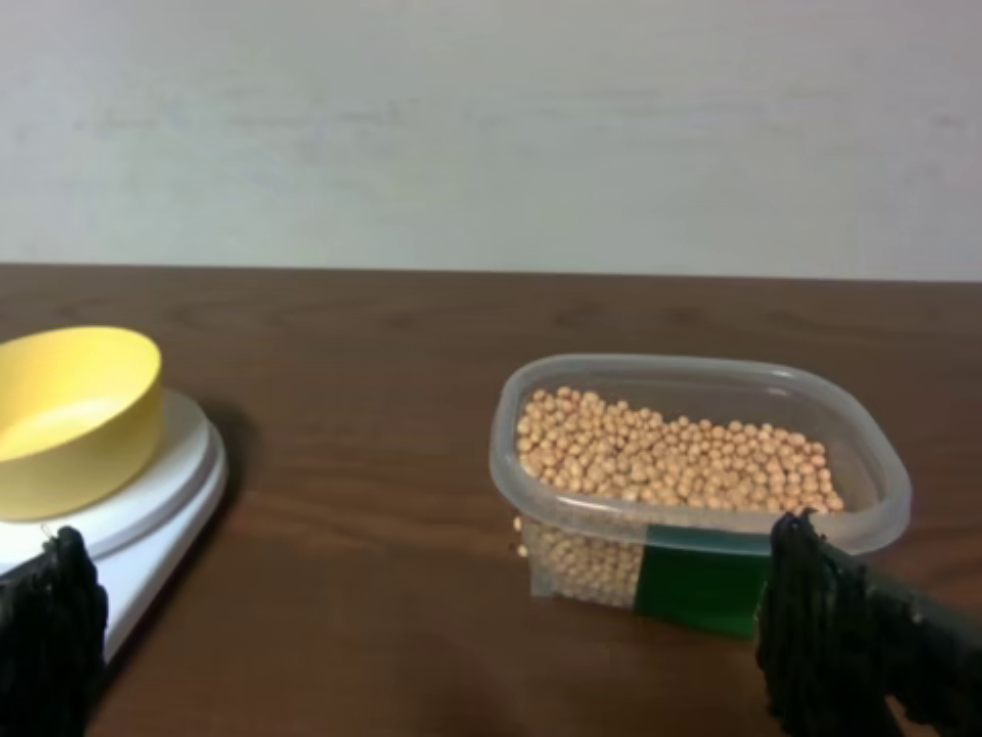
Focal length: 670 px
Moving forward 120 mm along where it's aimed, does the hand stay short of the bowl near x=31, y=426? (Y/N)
Y
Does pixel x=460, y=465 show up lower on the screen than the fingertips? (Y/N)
N
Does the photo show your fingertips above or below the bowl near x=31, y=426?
below
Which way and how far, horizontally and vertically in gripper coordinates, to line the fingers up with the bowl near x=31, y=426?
left by 21.0 cm, down by 10.7 cm
